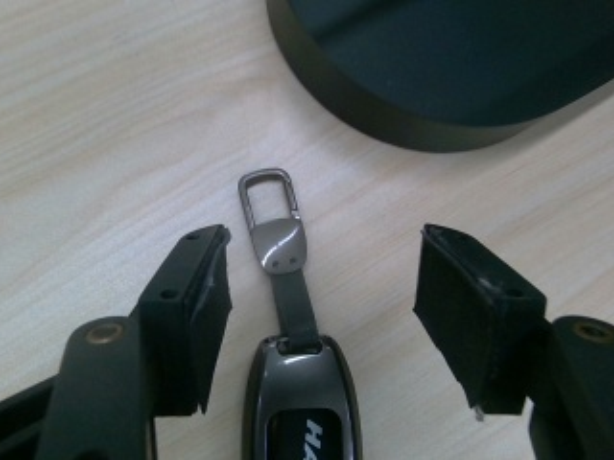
<question>which one closer to camera, the black car key fob @ 300,393 or the metal clip @ 269,192?</question>
<answer>black car key fob</answer>
<question>need distance point 494,165 to the metal clip @ 269,192
Answer in millimeters.</question>
<answer>100</answer>
<question>Please estimate how far point 254,257 lies from the black car key fob @ 300,393. Answer in millimeters.</question>
<answer>54</answer>
<question>I want to know how far point 219,399 is from point 499,183. Answer in millimeters.</question>
<answer>147</answer>
<question>Can you see whether point 499,183 or point 219,399 is farther from the camera?</question>
<answer>point 499,183</answer>
